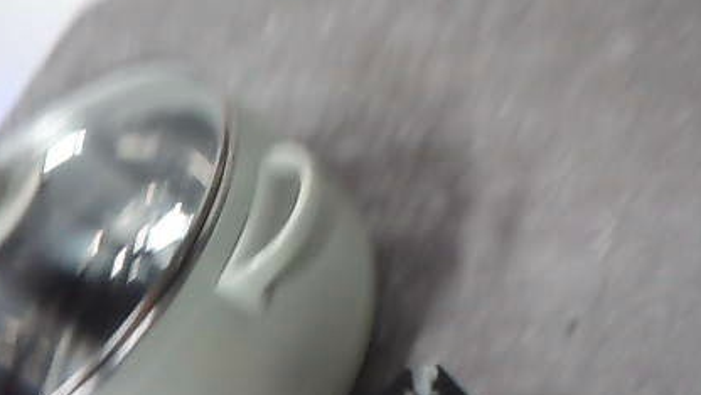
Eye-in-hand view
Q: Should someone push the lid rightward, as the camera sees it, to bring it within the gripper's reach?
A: Yes.
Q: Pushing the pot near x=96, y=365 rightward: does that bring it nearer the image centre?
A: Yes.
